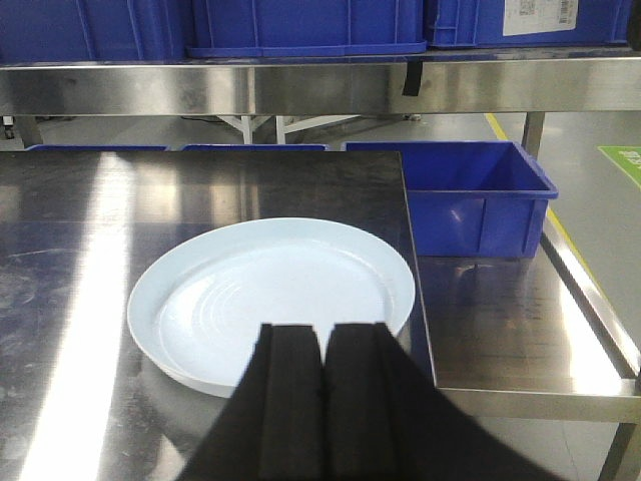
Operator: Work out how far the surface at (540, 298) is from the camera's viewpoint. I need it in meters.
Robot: It's about 1.01m away.
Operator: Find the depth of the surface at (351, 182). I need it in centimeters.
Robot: About 52cm.
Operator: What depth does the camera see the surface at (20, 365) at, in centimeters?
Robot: 30cm, roughly.
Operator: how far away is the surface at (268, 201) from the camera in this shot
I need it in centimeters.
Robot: It's about 49cm away.
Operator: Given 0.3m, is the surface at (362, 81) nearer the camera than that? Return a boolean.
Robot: false
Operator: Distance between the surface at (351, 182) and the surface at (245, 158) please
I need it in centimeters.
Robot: 14cm
